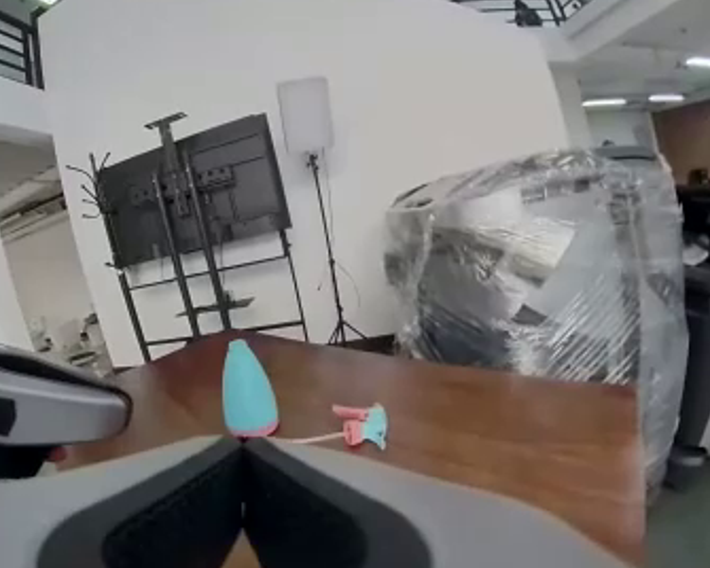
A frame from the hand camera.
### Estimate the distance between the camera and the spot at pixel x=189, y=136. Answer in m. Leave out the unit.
1.53

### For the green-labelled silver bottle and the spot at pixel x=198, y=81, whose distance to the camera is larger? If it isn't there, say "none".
none

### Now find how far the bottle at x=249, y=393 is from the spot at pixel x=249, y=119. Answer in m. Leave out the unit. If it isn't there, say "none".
1.62

